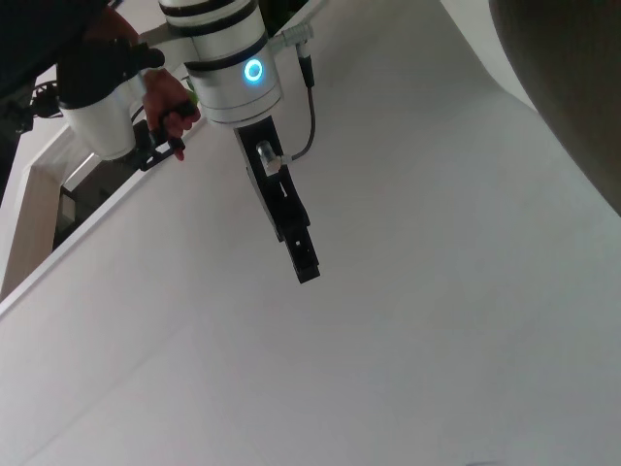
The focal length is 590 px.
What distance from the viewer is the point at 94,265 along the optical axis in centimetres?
126.8

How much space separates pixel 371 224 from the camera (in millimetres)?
810

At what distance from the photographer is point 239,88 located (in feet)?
1.350

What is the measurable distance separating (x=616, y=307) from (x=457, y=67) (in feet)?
1.481

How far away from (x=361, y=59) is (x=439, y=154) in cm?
32.0

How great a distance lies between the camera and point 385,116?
91.7 centimetres

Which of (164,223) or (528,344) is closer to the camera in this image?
(528,344)

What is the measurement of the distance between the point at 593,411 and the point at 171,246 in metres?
0.790

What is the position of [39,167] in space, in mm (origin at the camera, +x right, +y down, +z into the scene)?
(-908, -234, 2047)

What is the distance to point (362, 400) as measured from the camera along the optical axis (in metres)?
0.670

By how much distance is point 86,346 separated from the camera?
43.88 inches

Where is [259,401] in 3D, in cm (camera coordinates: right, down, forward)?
(-5.8, 21.5, 76.9)

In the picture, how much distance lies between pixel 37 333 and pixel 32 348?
1.35 inches

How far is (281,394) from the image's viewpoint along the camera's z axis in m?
0.750

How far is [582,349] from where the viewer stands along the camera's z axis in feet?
1.804

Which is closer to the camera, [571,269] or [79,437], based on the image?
[571,269]

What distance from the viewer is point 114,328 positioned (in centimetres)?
108.8

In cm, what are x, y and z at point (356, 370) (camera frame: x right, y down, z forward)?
(6.2, 15.9, 69.7)

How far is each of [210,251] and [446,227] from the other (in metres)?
0.452

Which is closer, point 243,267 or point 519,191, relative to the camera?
point 519,191

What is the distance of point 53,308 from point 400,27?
0.907m
